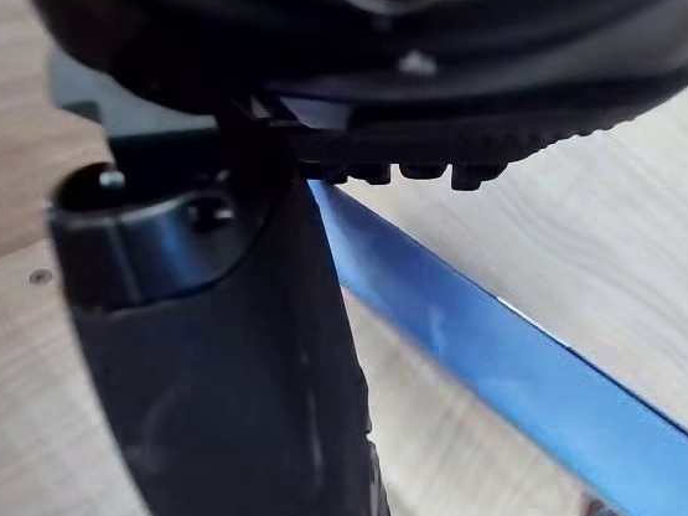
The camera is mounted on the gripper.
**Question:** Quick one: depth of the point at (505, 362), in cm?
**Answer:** approx. 10.1 centimetres

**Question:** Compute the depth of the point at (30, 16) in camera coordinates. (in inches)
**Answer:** approx. 7.5 inches

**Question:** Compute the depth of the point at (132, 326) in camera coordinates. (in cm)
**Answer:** approx. 5.0 centimetres

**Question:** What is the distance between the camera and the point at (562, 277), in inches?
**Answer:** approx. 9.4 inches

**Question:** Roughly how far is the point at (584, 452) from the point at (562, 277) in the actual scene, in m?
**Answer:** approx. 0.175 metres

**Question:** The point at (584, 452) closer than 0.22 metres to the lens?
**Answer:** yes

